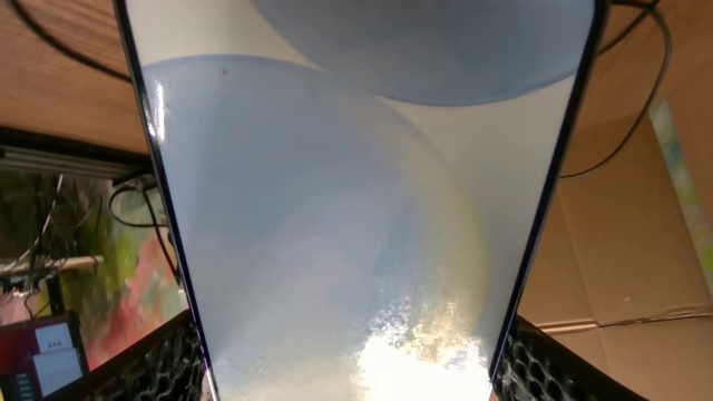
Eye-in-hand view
Which is the closer of the two, the point at (562, 216) or the point at (633, 49)?
a: the point at (562, 216)
b: the point at (633, 49)
b: the point at (633, 49)
the camera and the point at (173, 235) less than 5 cm apart?
a: No
b: Yes
a: No
Tell me the distance from the viewpoint to the point at (430, 280).
a: 16.1 cm
b: 8.6 cm
b: 8.6 cm
How far do you reckon the point at (633, 49) is from the point at (430, 280)?
a: 232.2 cm
b: 53.5 cm
c: 111.5 cm
d: 25.7 cm
b: 53.5 cm
What distance separates the point at (400, 175) from the camera?
a: 5.2 cm
b: 7.7 cm
b: 7.7 cm
